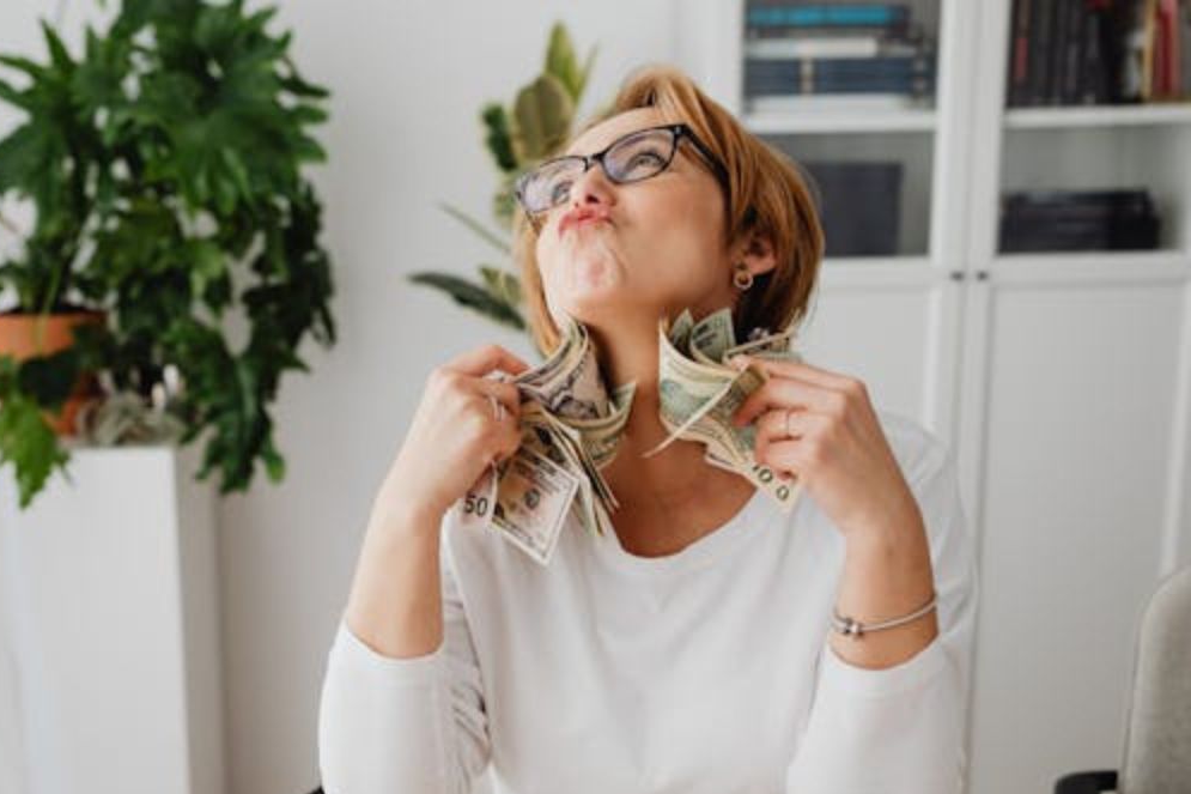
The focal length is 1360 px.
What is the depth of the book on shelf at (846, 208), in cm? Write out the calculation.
Edges: (801, 166), (903, 166)
Real size: about 20.8 cm
Size in pixels = 903 - 801 = 102 px
Depth = focal length * real size / size in pixels = 1360 * 20.8 / 102 = 277.3 cm
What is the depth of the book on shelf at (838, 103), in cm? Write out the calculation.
Edges: (744, 104), (931, 102)
Real size: about 37.5 cm
Size in pixels = sqrt((931 - 744)^2 + (104 - 102)^2) = 187 px
Depth = focal length * real size / size in pixels = 1360 * 37.5 / 187 = 272.7 cm
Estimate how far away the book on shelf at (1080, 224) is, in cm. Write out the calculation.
Edges: (999, 223), (1161, 218)
Real size: about 33.0 cm
Size in pixels = sqrt((1161 - 999)^2 + (223 - 218)^2) = 162 px
Depth = focal length * real size / size in pixels = 1360 * 33.0 / 162 = 277.0 cm
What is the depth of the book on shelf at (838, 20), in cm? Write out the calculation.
Edges: (745, 18), (911, 18)
Real size: about 33.1 cm
Size in pixels = 911 - 745 = 166 px
Depth = focal length * real size / size in pixels = 1360 * 33.1 / 166 = 271.2 cm
